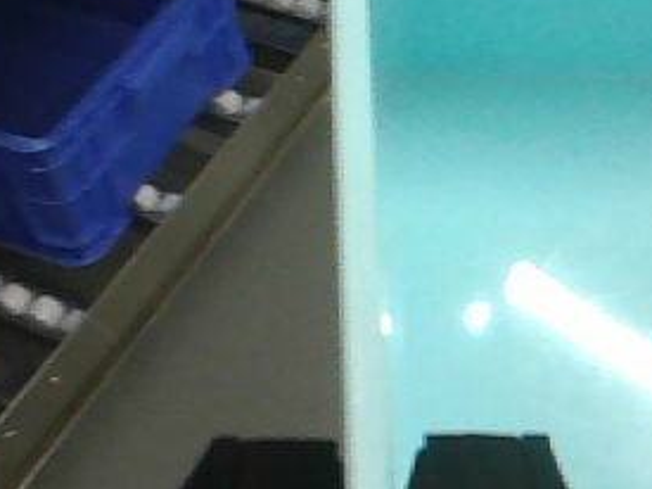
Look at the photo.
Find the distance between point [380, 115] and the camera. Tell me briefly.
Looking through the camera, point [380, 115] is about 250 mm away.
Along the viewing direction, how far away is point [193, 115]? Tell me briefly.
Point [193, 115] sits 1225 mm from the camera.
Report the depth value at point [394, 252]. Tell me briefly.
In this image, the depth of point [394, 252] is roughly 229 mm.
I'd like the distance from the camera to point [574, 188]. Tell me briefly.
The estimated depth of point [574, 188] from the camera is 234 mm.
I wonder if point [515, 487] is further away from the camera than point [551, 167].
no
So is point [197, 333] further from the camera than 640 mm, would you say?
yes
Distance from point [574, 188] to point [193, 115]? Tell me briefly.
The Euclidean distance from point [193, 115] to point [574, 188] measures 1016 mm.
